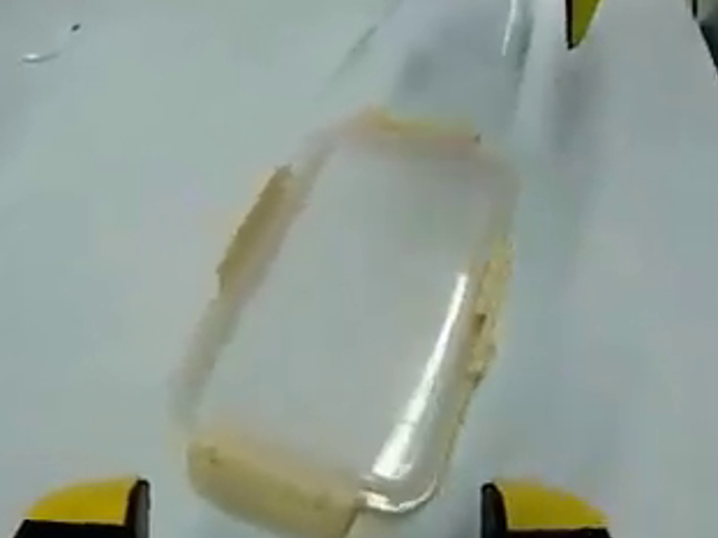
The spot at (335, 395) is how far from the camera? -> 7.2 in, roughly.
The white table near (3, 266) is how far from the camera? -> 9.1 in, roughly.
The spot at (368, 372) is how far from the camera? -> 7.4 in, roughly.
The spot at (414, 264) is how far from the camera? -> 8.4 in, roughly.
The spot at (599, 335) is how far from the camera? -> 7.4 in, roughly.
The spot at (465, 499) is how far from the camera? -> 6.2 in, roughly.
